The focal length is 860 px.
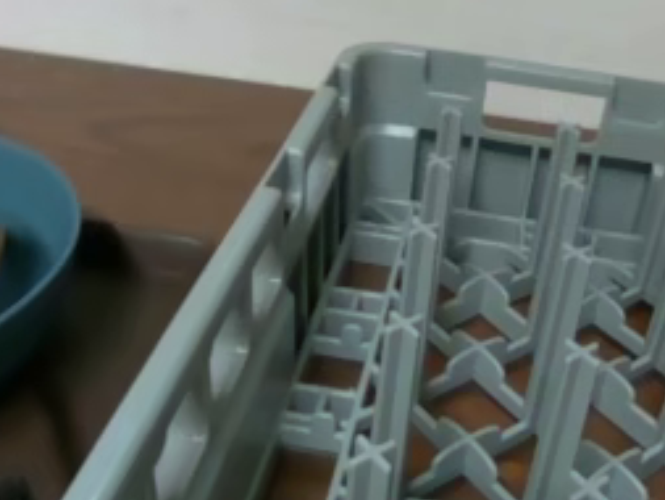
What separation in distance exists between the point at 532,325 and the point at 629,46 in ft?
0.901

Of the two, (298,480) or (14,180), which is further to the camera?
(14,180)

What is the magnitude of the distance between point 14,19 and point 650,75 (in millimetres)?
455

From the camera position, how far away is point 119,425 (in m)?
0.201

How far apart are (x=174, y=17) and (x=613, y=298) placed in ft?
1.233

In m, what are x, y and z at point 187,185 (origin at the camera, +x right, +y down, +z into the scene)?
(-0.080, -0.037, 0.499)

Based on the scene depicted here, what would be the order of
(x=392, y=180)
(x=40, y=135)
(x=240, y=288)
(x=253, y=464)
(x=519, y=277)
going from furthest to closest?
(x=40, y=135)
(x=392, y=180)
(x=519, y=277)
(x=253, y=464)
(x=240, y=288)

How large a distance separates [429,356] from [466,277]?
0.205ft

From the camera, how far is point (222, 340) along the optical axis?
0.875 ft

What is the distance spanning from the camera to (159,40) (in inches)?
24.81

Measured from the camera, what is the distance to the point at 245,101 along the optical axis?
1.969 feet

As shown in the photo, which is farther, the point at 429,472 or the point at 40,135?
the point at 40,135

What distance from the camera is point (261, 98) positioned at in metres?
0.606

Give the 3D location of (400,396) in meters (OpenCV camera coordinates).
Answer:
(0.022, 0.046, 0.271)

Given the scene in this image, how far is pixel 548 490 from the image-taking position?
26.9 cm

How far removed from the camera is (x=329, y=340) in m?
0.361

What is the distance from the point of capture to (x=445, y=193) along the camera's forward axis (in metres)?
0.370

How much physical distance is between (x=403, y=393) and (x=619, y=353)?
150 mm

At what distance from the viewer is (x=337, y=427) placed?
32.8cm

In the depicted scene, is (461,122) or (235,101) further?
(235,101)

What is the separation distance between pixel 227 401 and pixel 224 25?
40.8 cm

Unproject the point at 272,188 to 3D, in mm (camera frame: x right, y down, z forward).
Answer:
(-19, -21, 296)

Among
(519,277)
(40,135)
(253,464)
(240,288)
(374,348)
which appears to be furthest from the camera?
(40,135)
